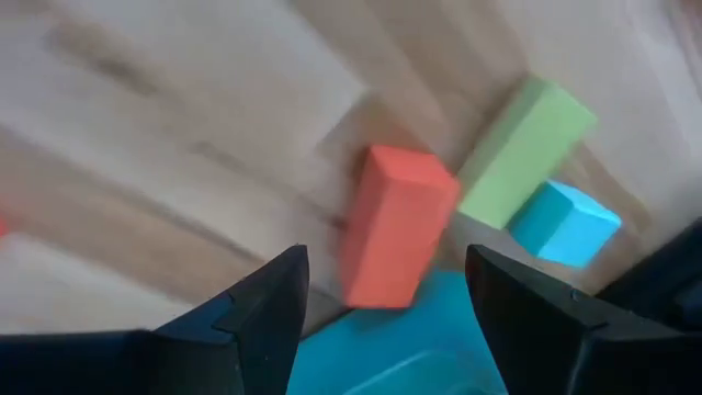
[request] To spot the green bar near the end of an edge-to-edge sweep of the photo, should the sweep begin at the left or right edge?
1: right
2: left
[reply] 2: left
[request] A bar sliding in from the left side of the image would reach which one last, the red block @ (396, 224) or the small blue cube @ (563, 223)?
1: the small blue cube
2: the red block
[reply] 1: the small blue cube
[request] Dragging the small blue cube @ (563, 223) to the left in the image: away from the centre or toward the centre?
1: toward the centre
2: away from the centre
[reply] 1: toward the centre
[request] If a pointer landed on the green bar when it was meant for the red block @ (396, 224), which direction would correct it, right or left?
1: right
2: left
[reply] 2: left
